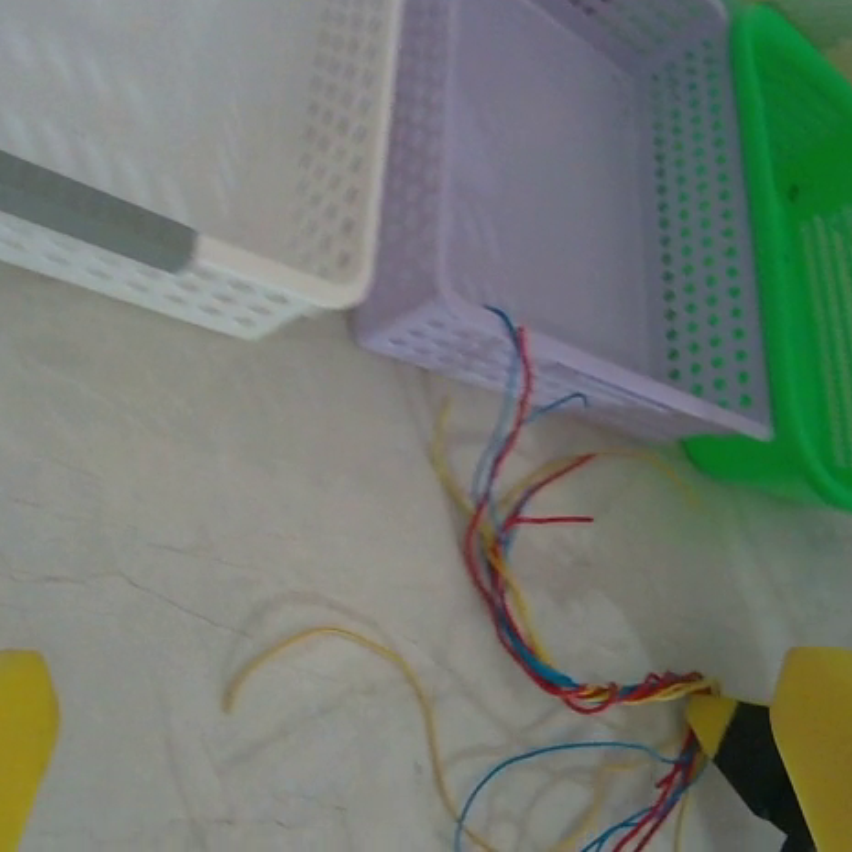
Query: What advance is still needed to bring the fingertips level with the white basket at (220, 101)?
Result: 30.0 cm
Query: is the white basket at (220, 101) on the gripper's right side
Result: no
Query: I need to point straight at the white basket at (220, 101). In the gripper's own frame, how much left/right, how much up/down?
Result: left 8.8 cm, then up 5.7 cm
